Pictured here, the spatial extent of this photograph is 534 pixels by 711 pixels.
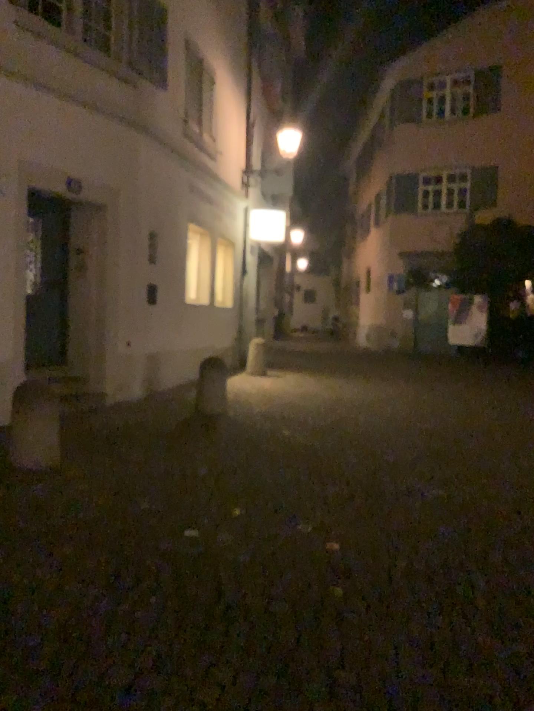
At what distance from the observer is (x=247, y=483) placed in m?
4.71

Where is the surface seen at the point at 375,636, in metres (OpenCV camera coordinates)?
(0.49, 1.29, 2.70)

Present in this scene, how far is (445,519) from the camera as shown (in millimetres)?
4203

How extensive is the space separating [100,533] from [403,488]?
7.94ft

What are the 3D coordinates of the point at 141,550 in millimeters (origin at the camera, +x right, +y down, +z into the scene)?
(-702, 1146, 3416)

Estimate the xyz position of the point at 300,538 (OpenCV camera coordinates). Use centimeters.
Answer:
(21, 118, 371)

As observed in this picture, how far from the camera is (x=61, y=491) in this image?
422 centimetres

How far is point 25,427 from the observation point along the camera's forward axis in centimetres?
475

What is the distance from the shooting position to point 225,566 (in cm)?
328

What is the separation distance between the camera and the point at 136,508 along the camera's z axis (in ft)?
13.2

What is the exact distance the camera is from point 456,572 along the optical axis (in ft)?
11.1

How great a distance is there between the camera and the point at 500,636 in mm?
2768

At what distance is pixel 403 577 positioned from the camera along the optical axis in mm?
3277

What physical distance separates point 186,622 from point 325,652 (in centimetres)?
64
